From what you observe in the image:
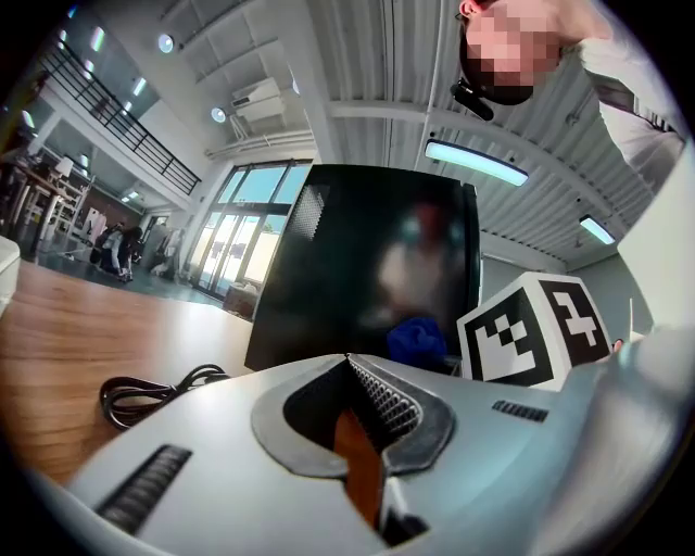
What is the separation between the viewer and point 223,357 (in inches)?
13.48

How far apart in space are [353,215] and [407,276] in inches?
5.94

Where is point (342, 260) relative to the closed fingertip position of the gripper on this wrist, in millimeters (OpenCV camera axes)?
(-14, -79, 174)

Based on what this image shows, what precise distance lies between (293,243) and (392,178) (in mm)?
247

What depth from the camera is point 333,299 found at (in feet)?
0.88

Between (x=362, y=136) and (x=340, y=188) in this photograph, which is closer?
(x=340, y=188)

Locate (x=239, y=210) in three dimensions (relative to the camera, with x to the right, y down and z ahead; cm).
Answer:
(-308.0, -188.0, 410.2)

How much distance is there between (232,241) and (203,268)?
4.002 ft

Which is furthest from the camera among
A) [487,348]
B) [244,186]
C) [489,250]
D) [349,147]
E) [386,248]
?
[244,186]

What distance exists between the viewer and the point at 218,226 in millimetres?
4095

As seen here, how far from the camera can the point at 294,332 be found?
265mm

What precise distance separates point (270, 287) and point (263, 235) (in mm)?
4069

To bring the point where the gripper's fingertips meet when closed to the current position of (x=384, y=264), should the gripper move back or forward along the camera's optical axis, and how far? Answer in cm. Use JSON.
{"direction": "forward", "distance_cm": 16.0}

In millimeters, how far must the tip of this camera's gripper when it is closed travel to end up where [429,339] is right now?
131

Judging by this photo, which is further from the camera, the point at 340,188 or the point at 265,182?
the point at 265,182

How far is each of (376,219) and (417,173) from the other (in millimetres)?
158

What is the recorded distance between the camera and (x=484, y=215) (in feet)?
7.55

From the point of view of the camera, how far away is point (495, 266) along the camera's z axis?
2899 millimetres

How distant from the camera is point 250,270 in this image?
3.52 metres

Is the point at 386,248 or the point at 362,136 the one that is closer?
the point at 386,248

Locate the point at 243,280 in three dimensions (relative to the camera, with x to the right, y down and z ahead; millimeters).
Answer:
(-2374, 136, 3472)

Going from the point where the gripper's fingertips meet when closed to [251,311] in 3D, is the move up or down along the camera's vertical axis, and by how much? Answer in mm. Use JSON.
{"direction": "down", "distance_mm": 632}

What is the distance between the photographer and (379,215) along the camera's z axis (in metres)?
0.29

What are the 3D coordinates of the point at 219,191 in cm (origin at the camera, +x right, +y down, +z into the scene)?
(-434.5, -288.0, 449.9)

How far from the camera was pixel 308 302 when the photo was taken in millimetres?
274

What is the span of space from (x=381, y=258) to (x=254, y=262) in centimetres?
397.3

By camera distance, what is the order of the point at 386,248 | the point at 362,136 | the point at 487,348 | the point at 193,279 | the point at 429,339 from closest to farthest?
1. the point at 487,348
2. the point at 429,339
3. the point at 386,248
4. the point at 362,136
5. the point at 193,279
